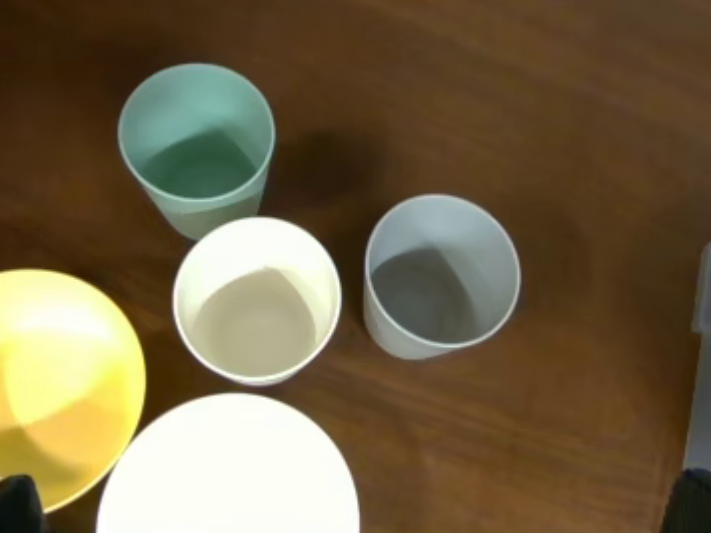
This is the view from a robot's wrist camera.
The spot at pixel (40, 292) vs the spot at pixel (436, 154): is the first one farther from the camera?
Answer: No.
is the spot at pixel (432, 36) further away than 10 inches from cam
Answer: Yes.
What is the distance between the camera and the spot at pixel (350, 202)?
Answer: Around 16.3 inches.
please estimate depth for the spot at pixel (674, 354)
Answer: Around 15.8 inches.
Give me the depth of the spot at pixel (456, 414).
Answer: Around 14.7 inches.
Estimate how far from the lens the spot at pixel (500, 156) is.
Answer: Around 17.3 inches.
